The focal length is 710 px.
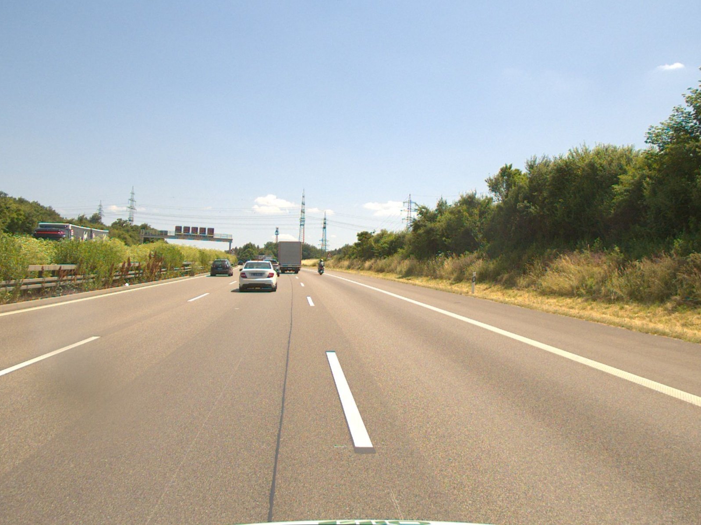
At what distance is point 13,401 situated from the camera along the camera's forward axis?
7.50 m

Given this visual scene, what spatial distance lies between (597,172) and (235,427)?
32.5 m

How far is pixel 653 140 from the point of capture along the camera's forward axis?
2853cm

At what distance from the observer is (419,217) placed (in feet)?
226

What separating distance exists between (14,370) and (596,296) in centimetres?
2243

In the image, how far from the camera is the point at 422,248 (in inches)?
2980

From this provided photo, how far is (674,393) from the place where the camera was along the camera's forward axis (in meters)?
8.78

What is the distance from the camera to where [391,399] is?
7.89 metres

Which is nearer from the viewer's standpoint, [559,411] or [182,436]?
[182,436]

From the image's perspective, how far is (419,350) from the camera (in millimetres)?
12458

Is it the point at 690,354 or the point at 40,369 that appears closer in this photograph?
the point at 40,369

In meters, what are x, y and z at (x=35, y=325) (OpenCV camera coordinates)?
(-7.29, 1.39, 16.22)

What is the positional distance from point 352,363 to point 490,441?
4600mm

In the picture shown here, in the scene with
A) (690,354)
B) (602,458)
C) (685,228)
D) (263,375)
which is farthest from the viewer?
(685,228)

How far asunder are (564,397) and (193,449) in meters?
4.38

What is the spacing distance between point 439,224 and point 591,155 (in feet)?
85.6

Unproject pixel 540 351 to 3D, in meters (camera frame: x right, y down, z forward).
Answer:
(3.34, 1.50, 12.49)

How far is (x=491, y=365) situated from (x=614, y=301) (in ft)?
53.7

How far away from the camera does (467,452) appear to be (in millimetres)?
5760

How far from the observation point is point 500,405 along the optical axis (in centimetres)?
771

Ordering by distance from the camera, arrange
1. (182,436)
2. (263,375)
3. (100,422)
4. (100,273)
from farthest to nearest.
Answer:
(100,273) → (263,375) → (100,422) → (182,436)

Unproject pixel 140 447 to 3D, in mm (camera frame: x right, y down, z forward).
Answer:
(-1723, 1451, 5782)

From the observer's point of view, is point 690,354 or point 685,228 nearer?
point 690,354
